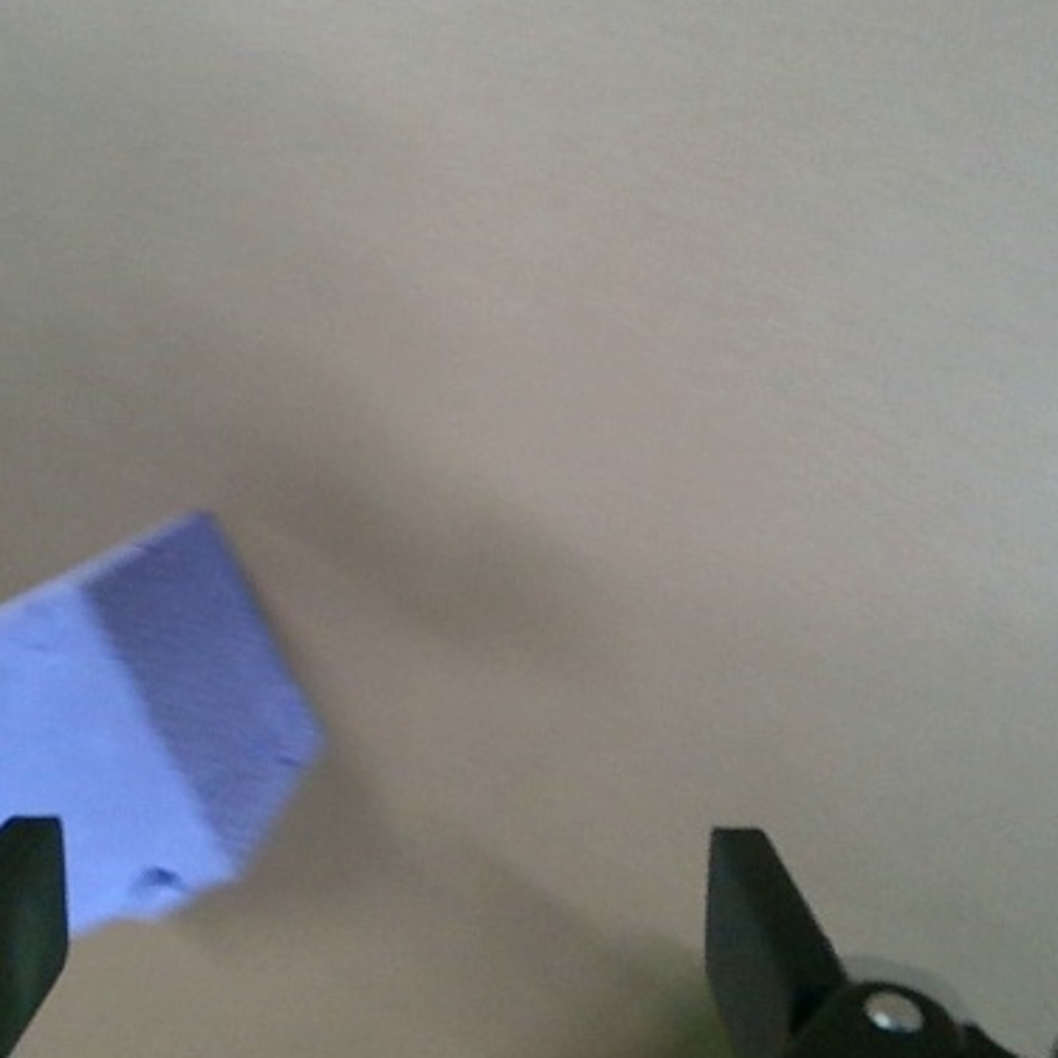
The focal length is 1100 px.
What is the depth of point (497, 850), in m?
0.252
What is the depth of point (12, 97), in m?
0.234
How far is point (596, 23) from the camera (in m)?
0.213
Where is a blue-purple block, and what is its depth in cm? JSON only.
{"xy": [125, 703], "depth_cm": 19.2}
